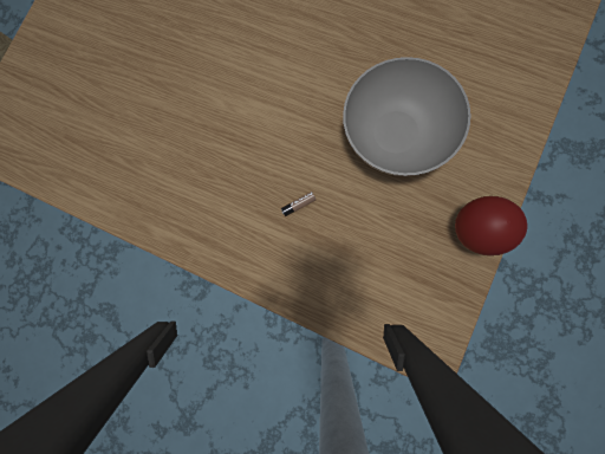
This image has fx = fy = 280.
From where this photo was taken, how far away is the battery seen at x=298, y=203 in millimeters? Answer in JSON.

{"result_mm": 388}

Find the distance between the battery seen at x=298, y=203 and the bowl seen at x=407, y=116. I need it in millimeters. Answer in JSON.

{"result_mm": 203}

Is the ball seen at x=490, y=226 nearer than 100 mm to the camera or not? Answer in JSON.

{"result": false}

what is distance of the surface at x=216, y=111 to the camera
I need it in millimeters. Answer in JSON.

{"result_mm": 429}

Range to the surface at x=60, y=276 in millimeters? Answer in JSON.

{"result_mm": 1278}

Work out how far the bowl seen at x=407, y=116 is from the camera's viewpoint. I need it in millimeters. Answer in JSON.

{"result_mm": 400}

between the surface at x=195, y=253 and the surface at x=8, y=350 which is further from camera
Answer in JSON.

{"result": "surface at x=8, y=350"}

